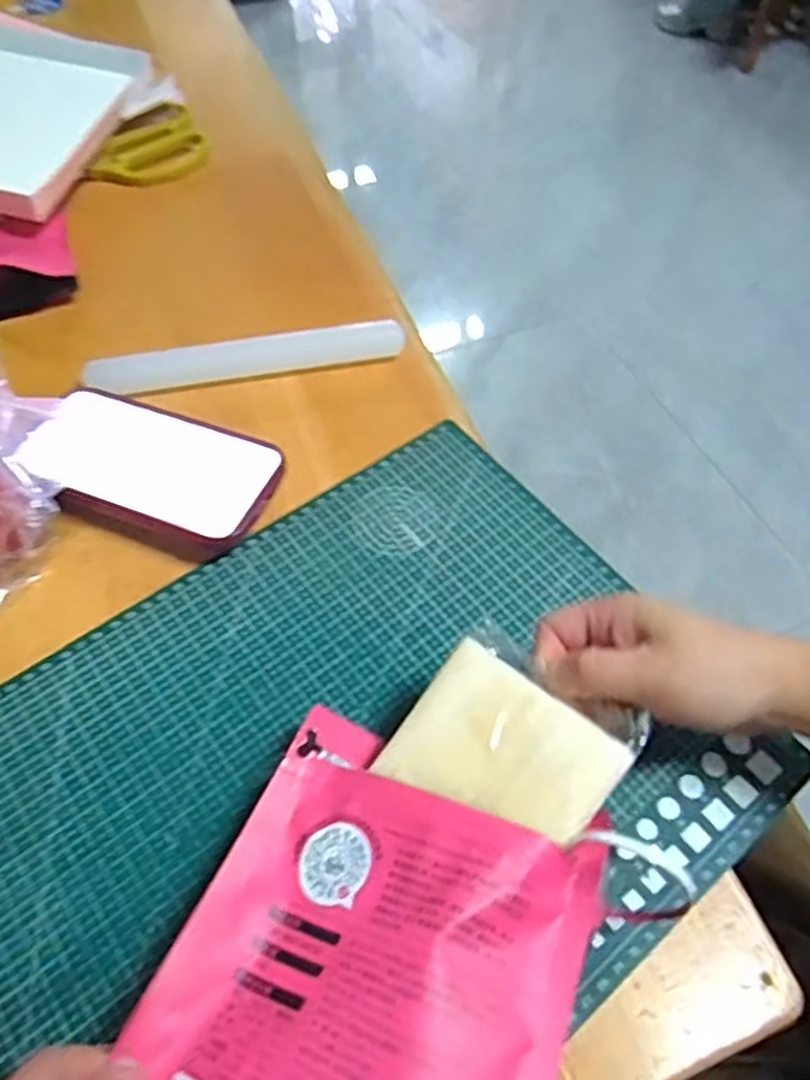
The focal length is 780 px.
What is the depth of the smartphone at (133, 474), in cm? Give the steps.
Opposite edges: (35, 428), (259, 518)
Real span across the view ≈ 14.8 cm
Span in the image = √((259 - 35)² + (518 - 428)²) = 241 px
Depth = focal length × real span / span in the image = 780 × 14.8 / 241 = 47.9 cm
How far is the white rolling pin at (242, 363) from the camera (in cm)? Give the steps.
Opposite edges: (83, 383), (406, 335)
Real span across the view ≈ 23.1 cm
Span in the image = √((406 - 83)² + (383 - 335)²) = 327 px
Depth = focal length × real span / span in the image = 780 × 23.1 / 327 = 55.1 cm
